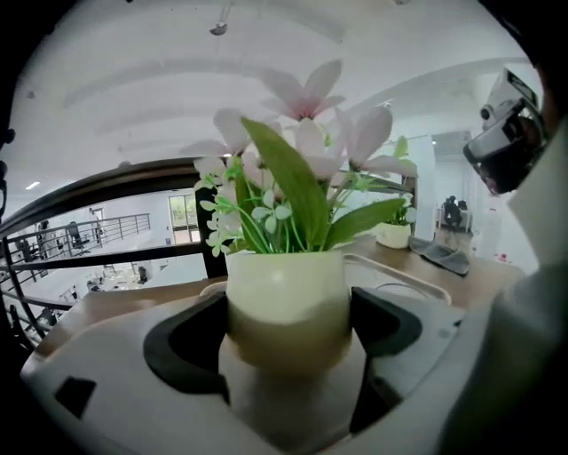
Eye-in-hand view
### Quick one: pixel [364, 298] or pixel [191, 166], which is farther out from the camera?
pixel [191, 166]

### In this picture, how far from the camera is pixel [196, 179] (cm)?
29 centimetres

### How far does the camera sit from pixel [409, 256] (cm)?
31 centimetres

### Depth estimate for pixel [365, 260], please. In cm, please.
27 centimetres

